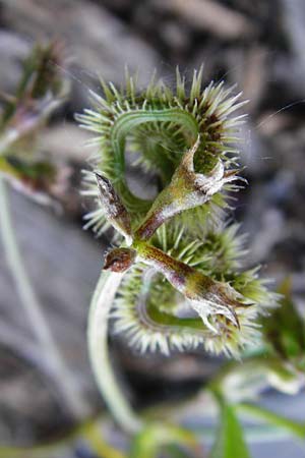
In camera coordinates, the spot at (99, 348) has a depth of 89 millimeters.
The plant stem @ (102, 351) appears at a camera distance of 90 millimeters.
The spot at (12, 126) is at a depth of 96 millimeters.
Straight-line distance, the spot at (12, 126) to the plant stem @ (102, 351): 24 millimeters.
